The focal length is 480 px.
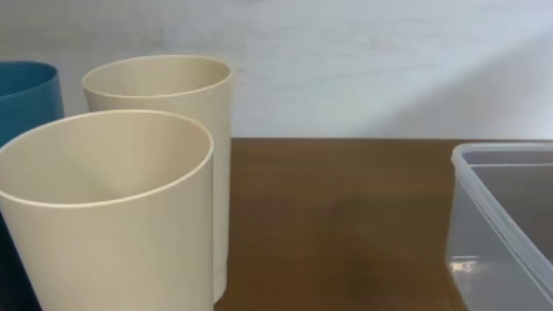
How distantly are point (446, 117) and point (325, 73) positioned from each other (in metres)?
0.17

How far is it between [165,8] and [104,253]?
1.522ft

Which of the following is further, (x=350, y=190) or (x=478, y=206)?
(x=350, y=190)

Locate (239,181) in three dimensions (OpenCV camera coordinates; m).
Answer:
(-0.041, 0.029, 0.525)

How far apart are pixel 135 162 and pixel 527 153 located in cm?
28.3

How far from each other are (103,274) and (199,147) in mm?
69

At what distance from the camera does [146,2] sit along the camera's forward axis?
571 millimetres

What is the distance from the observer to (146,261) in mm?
172

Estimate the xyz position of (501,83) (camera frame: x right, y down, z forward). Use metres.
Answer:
(0.275, -0.087, 0.614)

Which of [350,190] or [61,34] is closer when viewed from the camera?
[350,190]

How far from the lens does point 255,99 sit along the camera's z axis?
62.3 cm

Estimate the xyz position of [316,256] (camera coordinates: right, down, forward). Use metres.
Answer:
(0.033, 0.086, 0.404)

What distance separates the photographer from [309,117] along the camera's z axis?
0.63 meters

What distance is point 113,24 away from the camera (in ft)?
1.91

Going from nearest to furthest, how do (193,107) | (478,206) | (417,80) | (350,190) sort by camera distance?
(193,107)
(478,206)
(350,190)
(417,80)

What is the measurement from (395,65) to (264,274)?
13.31 inches

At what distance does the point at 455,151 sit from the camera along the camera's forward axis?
35.9cm

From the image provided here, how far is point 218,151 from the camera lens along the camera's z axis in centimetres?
28.6

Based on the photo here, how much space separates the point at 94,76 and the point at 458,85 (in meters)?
0.47

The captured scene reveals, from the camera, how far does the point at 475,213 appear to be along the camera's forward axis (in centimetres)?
31.9

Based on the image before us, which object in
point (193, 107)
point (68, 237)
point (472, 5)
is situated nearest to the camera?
point (68, 237)

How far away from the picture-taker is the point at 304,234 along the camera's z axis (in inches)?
17.07

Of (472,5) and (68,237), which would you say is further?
(472,5)
